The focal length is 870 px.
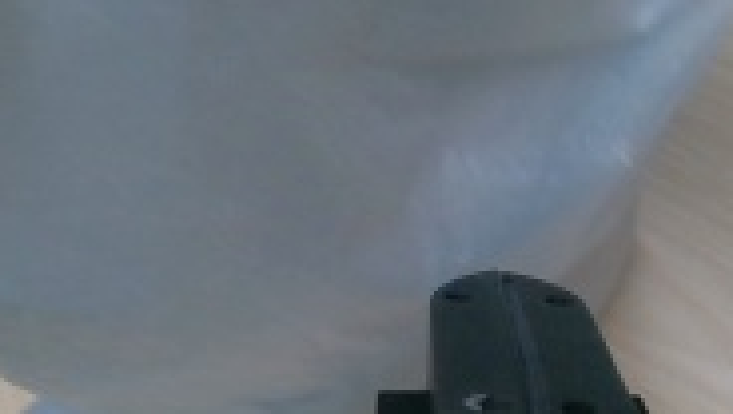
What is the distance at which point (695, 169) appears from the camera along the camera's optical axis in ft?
1.02

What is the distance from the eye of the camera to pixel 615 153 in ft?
0.54

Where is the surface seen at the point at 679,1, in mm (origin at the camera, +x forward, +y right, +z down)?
(165, 60, -39)

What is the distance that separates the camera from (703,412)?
24.7cm

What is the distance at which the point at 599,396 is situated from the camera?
8.1 cm

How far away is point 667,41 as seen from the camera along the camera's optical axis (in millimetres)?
166

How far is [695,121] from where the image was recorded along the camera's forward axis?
327mm

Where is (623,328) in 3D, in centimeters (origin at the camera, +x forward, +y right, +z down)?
(27.3, 8.3, 3.9)

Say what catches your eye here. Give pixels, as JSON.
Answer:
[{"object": "cooker", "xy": [169, 101]}]

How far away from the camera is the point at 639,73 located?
165mm

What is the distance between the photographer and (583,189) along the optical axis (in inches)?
6.47
